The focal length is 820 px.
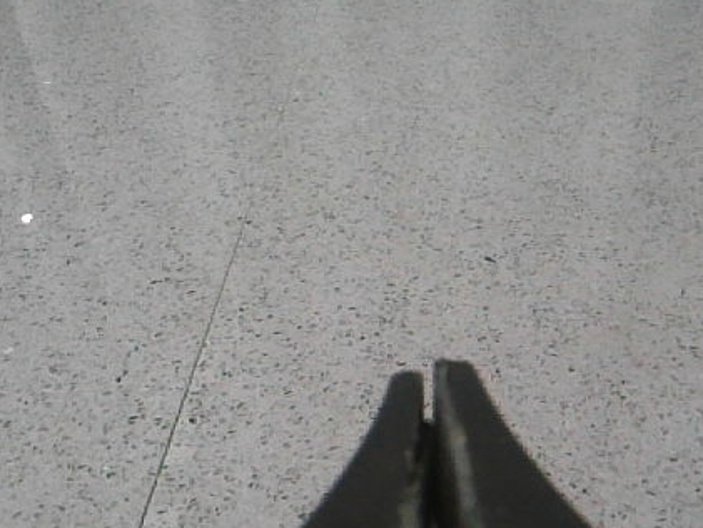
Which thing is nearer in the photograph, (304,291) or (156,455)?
(156,455)

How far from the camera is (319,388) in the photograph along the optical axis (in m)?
0.337

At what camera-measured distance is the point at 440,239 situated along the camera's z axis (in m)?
0.404

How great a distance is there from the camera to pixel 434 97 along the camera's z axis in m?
0.511

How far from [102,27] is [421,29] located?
9.08 inches

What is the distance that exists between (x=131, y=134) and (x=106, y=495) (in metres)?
0.245

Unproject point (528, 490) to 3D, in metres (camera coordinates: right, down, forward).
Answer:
(0.017, 0.022, 0.082)

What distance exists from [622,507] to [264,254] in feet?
0.648

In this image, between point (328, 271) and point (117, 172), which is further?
point (117, 172)

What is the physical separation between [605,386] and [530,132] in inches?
7.58

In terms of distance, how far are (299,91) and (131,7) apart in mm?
189

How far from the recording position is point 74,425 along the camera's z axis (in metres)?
0.332

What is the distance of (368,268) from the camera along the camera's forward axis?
39.1 cm

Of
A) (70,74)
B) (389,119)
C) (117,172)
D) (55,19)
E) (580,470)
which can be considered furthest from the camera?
(55,19)

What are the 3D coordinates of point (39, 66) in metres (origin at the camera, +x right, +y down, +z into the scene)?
(-0.207, -0.132, 0.562)

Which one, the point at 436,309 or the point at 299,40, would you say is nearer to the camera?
the point at 436,309

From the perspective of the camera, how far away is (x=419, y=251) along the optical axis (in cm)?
39.8

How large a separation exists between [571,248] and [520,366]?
0.083m

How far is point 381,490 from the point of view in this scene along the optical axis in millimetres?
83

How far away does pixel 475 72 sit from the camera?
0.534 m

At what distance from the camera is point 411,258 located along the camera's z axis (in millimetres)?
394

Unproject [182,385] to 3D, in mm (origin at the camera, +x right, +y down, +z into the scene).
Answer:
(-67, 48, 343)

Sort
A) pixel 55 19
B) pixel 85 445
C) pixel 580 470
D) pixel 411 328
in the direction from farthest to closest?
pixel 55 19 → pixel 411 328 → pixel 85 445 → pixel 580 470
